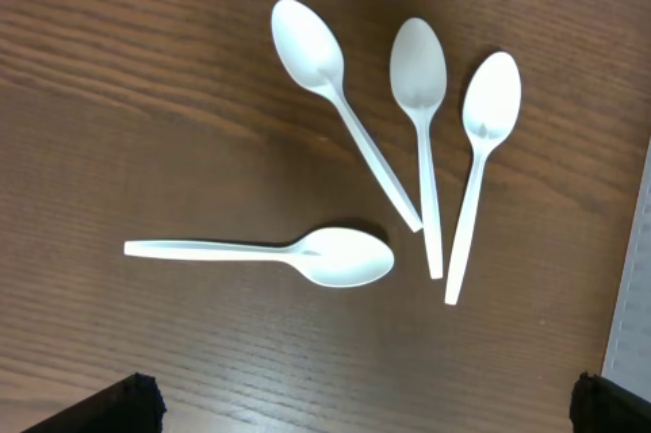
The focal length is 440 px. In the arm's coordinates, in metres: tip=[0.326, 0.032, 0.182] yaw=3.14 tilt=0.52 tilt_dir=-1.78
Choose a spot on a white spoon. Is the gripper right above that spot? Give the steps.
White spoon: at (339, 256)
Spot straight below the gripper: (325, 309)
Gap right in the picture ≈ 0.008 m
Gap up in the picture ≈ 0.035 m
Picture right, in the arm's axes = (cos(yaw), sin(yaw)) = (cos(3.14), sin(3.14)) = (-1.000, 0.002)
Picture up, in the arm's axes = (-sin(yaw), cos(yaw)) = (-0.002, -1.000)
Move = gap right × picture right + gap up × picture up = 0.008 × (-1.000, 0.002) + 0.035 × (-0.002, -1.000) = (-0.008, -0.035) m
New position = tip + move = (0.326, 0.032) + (-0.008, -0.035) = (0.318, -0.003) m
Distance to move = √((-0.008)² + (-0.035)²) = 0.036 m
Lined up (within 0.02 m)? 0.036 ≥ 0.02, so no
